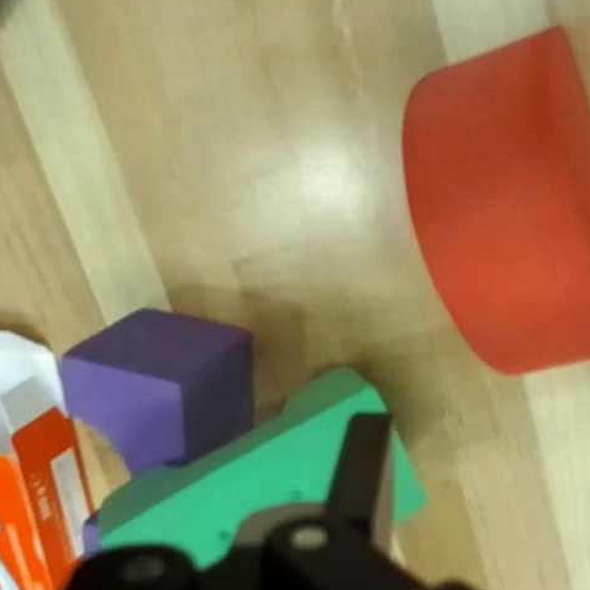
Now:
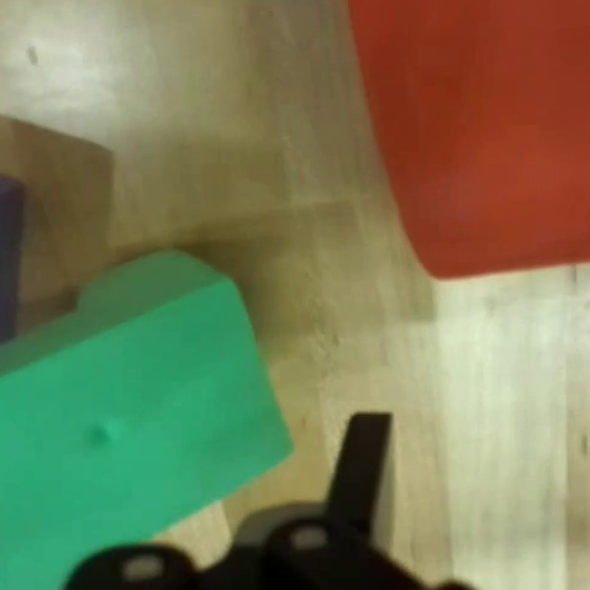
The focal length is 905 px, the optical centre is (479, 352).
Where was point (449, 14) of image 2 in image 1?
[470, 217]
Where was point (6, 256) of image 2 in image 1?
[244, 381]
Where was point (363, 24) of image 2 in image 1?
[421, 228]
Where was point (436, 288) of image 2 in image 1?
[524, 379]
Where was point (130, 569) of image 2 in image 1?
on the gripper
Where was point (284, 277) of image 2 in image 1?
[420, 380]
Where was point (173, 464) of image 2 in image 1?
hidden
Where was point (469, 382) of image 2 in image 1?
[558, 446]
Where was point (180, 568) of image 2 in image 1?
on the gripper
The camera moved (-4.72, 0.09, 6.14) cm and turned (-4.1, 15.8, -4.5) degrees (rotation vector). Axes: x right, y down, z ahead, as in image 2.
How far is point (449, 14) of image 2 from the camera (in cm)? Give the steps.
Match in image 1: (470, 217)
Lens distortion: small
With the camera's turn undone = (470, 217) rotated by (4.1, -15.8, 4.5) degrees = (226, 132)
Disparity in x = 226 − 449 = -223 px
Pixels from centre = 226 − 479 = -253 px
Depth = (focal length × move right − pixels from centre × move ahead) / disparity = (905 × (-4.72) − (-253) × 6.14) / (-223) = (-4271.6 − (-1553.42)) / (-223) = -2718.18 / (-223) = 12.2 cm
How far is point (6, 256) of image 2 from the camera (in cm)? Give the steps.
Match in image 1: (244, 381)
Lens distortion: small
With the camera's turn undone = (244, 381) rotated by (4.1, -15.8, 4.5) degrees = (-50, 284)
Disparity in x = -50 − 6 = -56 px
Pixels from centre = -50 − 479 = -529 px
Depth = (focal length × move right − pixels from centre × move ahead) / disparity = (905 × (-4.72) − (-529) × 6.14) / (-56) = (-4271.6 − (-3248.06)) / (-56) = -1023.54 / (-56) = 18.3 cm
